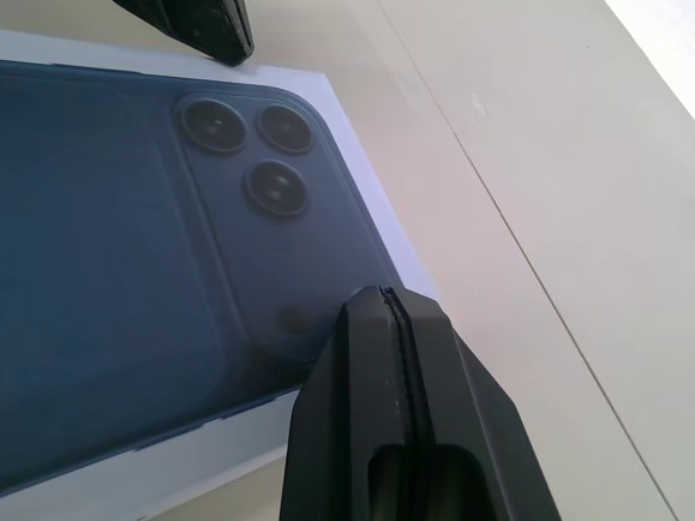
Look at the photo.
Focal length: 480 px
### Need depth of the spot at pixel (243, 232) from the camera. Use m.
0.101

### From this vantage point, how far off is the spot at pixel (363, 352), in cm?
6.9

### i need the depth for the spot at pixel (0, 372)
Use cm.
7.0

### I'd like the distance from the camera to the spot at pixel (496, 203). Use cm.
23.0

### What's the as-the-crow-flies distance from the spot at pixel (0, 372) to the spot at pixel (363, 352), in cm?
5.5

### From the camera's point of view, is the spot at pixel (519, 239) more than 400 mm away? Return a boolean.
False

